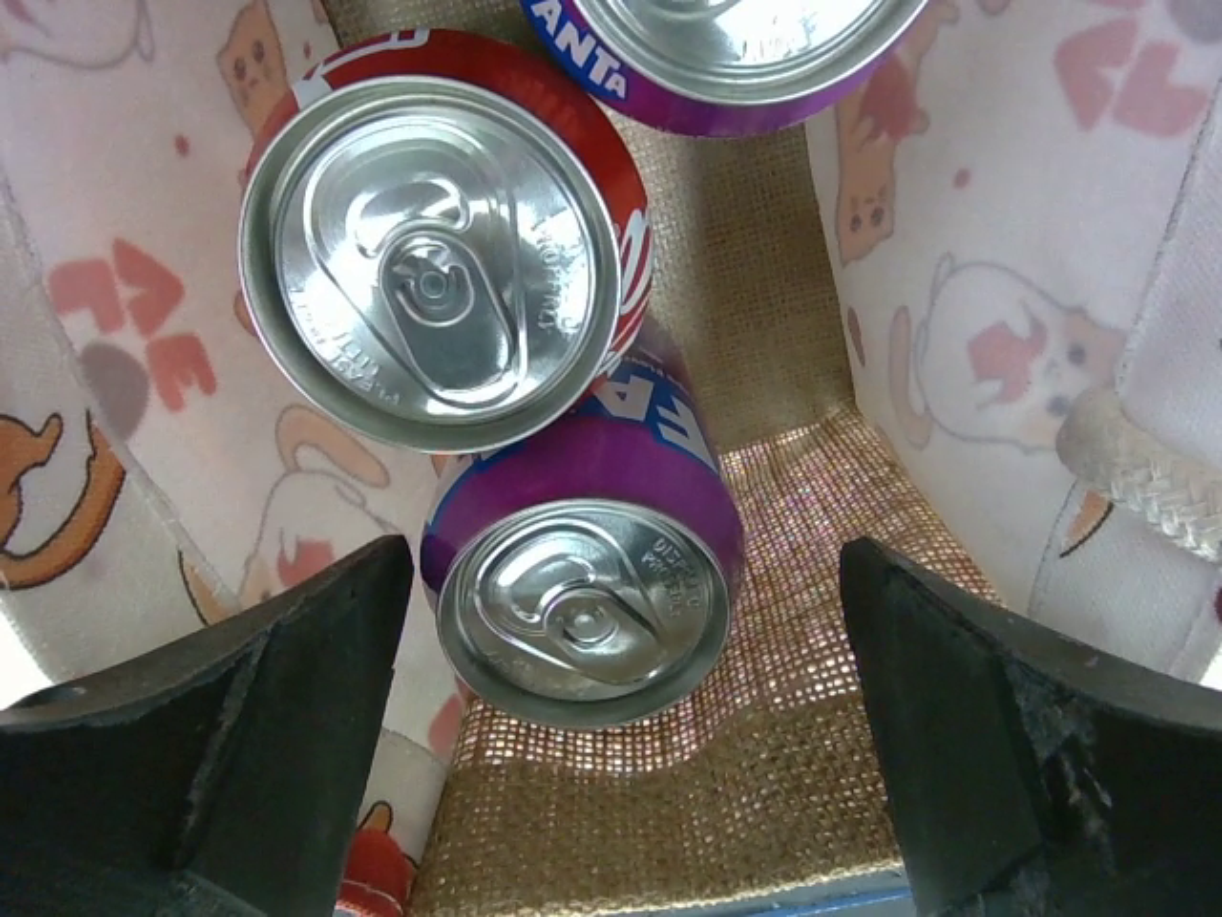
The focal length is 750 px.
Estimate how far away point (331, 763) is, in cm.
11.1
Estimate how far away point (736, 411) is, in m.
0.238
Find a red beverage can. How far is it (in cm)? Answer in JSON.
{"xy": [447, 239], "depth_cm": 10.5}
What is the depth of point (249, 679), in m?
0.087
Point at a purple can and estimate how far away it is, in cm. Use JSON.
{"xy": [583, 543], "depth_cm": 13.0}
